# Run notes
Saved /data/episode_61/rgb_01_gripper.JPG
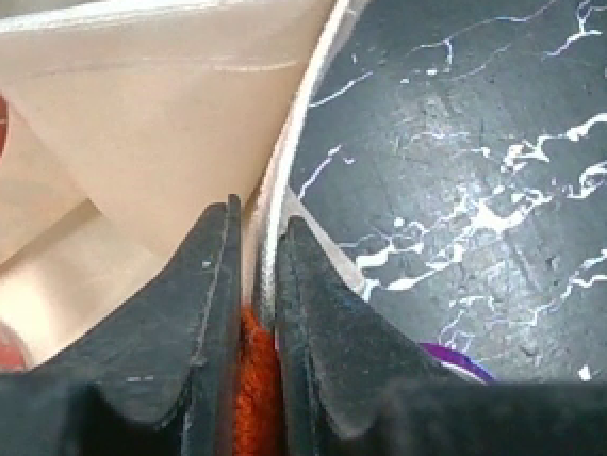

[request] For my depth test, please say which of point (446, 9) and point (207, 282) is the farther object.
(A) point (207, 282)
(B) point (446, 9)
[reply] B
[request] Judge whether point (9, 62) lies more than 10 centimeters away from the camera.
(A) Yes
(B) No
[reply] A
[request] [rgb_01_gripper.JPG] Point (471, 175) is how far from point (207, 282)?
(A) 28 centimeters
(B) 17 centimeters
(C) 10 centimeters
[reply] A
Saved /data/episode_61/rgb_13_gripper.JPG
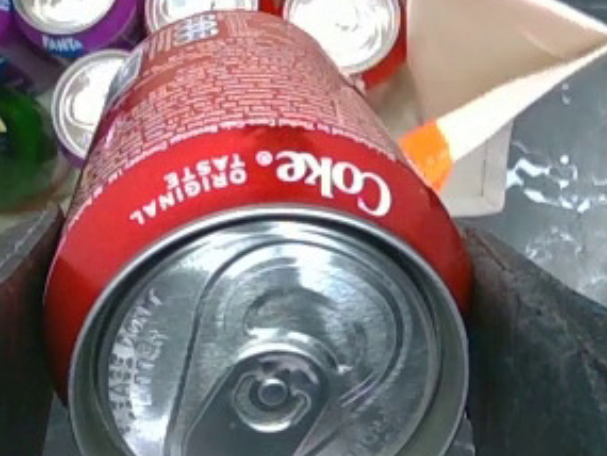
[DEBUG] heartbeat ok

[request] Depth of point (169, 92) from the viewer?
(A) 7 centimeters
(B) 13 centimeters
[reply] B
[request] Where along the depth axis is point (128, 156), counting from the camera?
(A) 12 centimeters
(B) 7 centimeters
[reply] A
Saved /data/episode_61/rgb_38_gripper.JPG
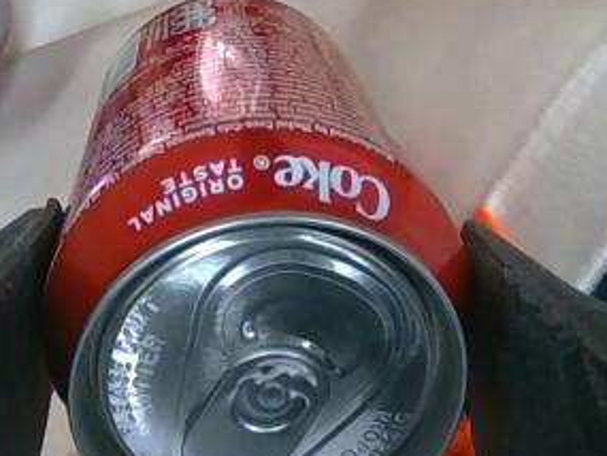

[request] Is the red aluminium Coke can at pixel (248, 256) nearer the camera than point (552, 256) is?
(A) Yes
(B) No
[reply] A
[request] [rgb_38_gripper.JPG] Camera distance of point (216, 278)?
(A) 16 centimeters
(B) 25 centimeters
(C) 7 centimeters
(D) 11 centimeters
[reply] D
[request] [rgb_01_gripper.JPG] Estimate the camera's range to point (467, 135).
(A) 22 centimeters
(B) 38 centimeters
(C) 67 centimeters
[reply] B
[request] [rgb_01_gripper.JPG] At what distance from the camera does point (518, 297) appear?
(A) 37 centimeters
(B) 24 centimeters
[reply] A
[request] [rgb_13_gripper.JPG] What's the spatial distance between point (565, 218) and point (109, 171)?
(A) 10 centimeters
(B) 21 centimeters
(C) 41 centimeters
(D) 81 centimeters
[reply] C
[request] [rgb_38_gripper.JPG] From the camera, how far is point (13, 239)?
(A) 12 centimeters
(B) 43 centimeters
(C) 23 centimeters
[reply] A
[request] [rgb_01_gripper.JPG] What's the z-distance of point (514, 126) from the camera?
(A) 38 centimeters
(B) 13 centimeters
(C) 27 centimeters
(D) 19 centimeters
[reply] A
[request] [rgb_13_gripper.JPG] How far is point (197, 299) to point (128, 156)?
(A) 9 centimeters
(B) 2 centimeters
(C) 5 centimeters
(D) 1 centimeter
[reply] B
